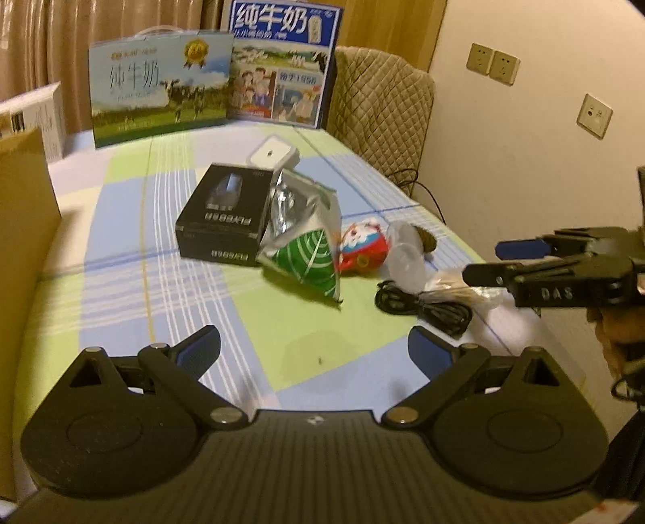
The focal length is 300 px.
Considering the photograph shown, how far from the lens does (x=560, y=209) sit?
0.584 metres

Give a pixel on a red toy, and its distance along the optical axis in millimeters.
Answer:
(363,250), 278 millimeters

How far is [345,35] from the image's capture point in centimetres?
62.5

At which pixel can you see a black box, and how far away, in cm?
[221,217], 26.7 cm

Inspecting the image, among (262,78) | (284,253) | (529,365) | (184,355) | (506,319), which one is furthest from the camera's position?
(262,78)

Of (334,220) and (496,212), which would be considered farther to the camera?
(496,212)

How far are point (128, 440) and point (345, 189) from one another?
424mm

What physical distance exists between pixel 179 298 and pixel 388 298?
18.8 centimetres

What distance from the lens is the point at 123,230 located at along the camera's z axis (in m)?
0.292

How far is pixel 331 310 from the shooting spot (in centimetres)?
26.5

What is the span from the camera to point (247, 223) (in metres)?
0.268

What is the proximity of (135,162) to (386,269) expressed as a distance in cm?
41.3

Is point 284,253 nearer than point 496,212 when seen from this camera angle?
Yes

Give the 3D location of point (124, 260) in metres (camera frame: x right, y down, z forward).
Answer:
(-0.192, 0.006, 0.261)

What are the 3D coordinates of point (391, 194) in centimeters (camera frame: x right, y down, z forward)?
(11.8, -9.4, 45.0)

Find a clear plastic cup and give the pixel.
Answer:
(405,253)

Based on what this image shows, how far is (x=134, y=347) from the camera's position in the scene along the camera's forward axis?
0.199m

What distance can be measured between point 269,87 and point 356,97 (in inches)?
10.40

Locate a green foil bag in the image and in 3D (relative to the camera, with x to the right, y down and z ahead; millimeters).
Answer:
(306, 250), at (-8, -4, 269)

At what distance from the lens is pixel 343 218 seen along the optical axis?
14.86 inches

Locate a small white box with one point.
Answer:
(272, 155)

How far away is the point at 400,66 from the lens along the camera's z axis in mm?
716

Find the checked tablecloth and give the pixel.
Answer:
[120,258]
